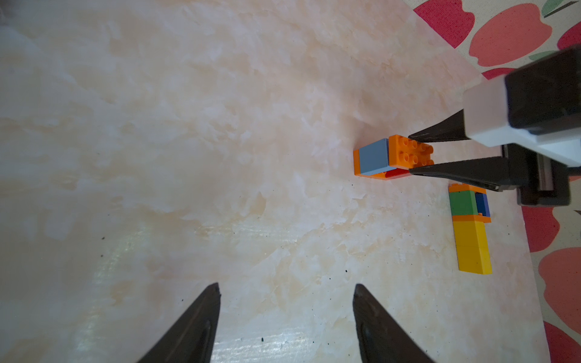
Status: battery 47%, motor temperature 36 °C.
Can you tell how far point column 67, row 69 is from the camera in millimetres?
~144 mm.

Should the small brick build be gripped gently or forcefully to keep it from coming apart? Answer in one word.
Gently

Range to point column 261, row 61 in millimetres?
~226 mm.

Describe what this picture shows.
A gripper reaching in from the right holds a small build of colourful toy bricks above a pale marbled surface, with another brick build nearby and two dark fingertips at the bottom edge.

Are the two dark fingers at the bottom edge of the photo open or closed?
Open, with a gap between them.

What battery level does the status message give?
The battery level is 47%.

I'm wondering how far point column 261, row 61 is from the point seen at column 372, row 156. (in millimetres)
~162 mm.

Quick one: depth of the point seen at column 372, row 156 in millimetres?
~238 mm.

